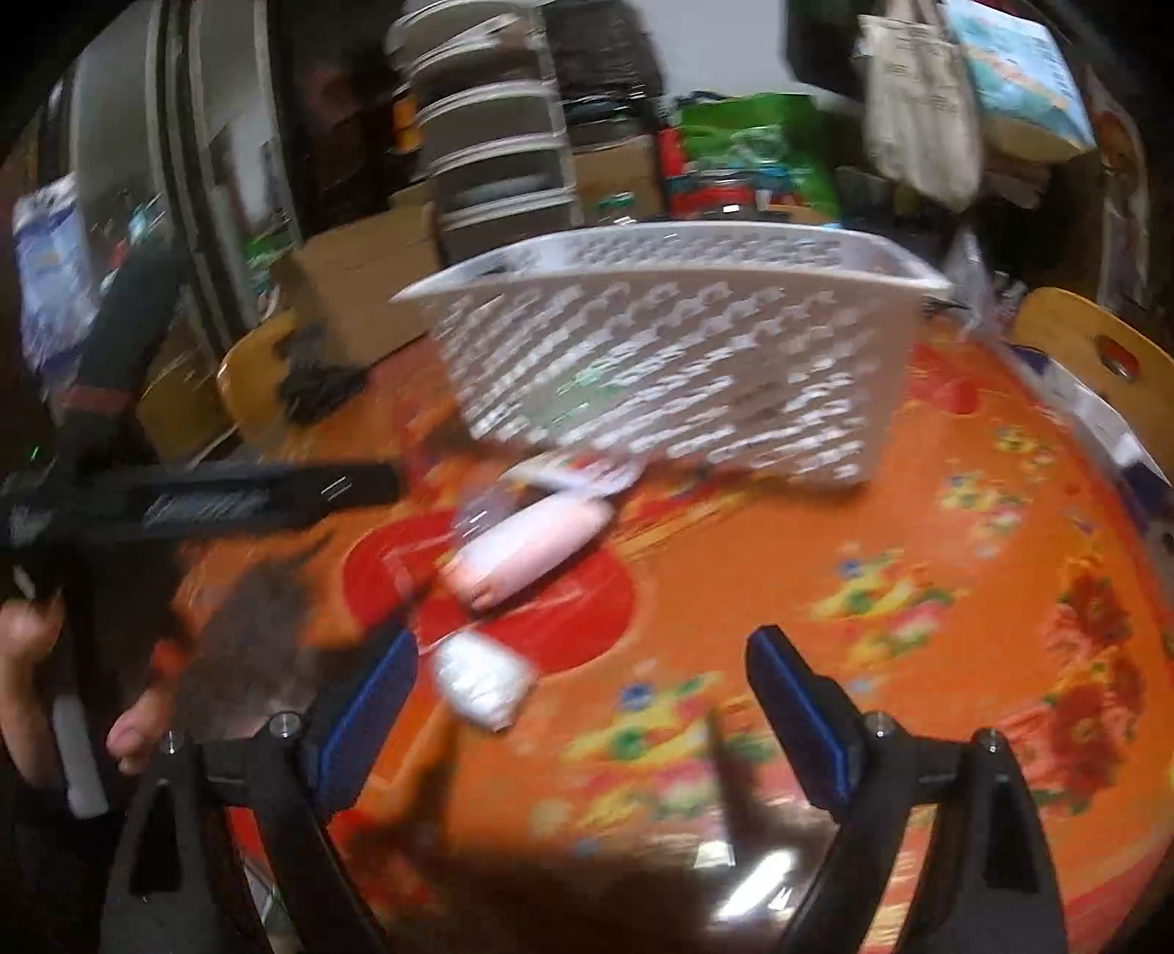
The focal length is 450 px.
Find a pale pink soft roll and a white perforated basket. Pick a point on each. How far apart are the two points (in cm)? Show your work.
Pale pink soft roll: pixel (532, 541), depth ≈ 20.1 cm
White perforated basket: pixel (756, 346), depth ≈ 18.1 cm
Difference across the image ≈ 13.2 cm
Depth difference = 20.1 − 18.1 = 2.0 cm
Straight-line distance = √(difference across the image² + depth difference²) = √(13.2² + 2.0²) = 13.4 cm
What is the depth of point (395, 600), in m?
0.223
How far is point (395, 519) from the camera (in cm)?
27.9
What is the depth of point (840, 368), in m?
0.171
